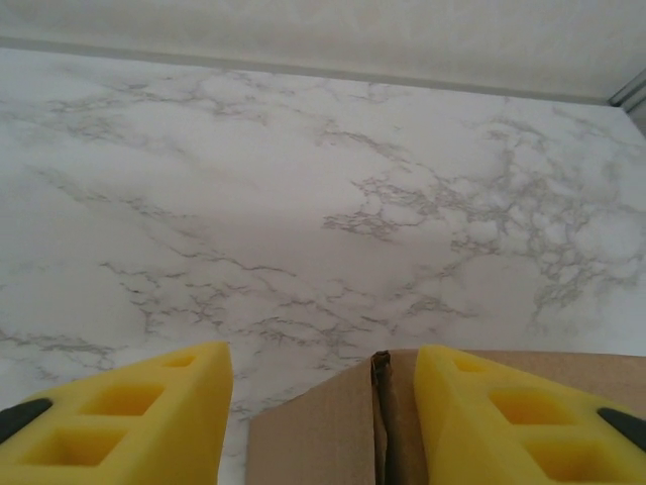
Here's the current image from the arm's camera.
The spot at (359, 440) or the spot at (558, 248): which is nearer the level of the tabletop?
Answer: the spot at (558, 248)
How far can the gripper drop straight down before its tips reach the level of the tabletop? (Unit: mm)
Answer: about 154 millimetres
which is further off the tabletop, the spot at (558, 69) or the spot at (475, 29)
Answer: the spot at (475, 29)
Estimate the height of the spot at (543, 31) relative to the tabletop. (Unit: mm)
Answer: about 69 millimetres
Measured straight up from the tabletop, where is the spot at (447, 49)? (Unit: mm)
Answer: about 29 millimetres
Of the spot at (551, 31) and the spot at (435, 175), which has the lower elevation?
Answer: the spot at (435, 175)
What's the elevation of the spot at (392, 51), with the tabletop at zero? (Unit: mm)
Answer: about 17 millimetres
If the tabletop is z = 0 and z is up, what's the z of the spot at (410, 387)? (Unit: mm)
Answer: about 159 millimetres
